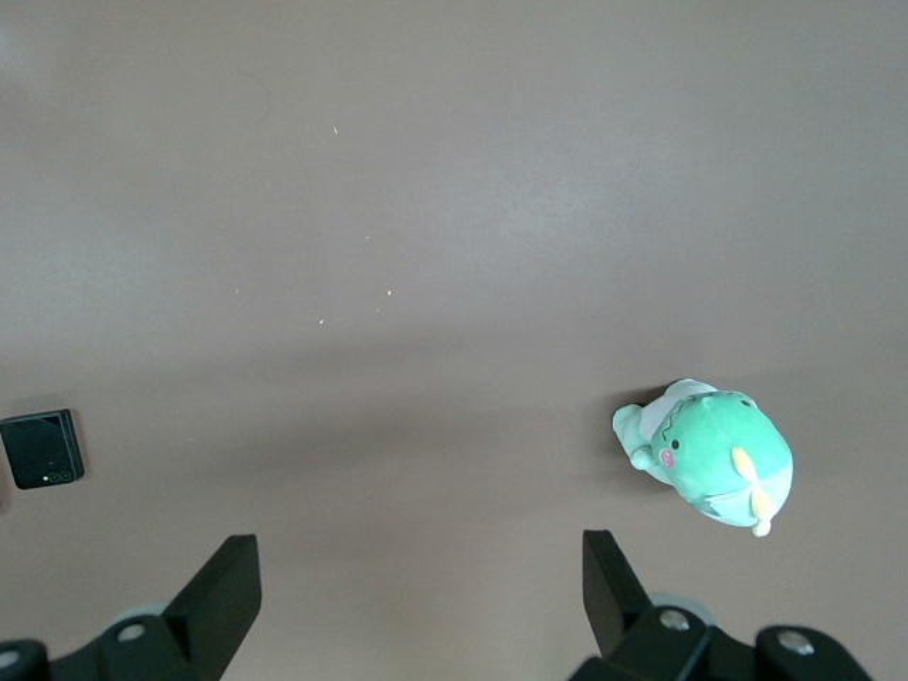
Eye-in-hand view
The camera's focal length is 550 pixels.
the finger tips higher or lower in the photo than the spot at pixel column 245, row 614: Higher
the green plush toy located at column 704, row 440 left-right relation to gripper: Right
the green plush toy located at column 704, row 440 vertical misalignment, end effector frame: 5 cm down
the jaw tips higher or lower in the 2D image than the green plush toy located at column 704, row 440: Lower
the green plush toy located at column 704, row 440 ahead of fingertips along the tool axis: 27 cm
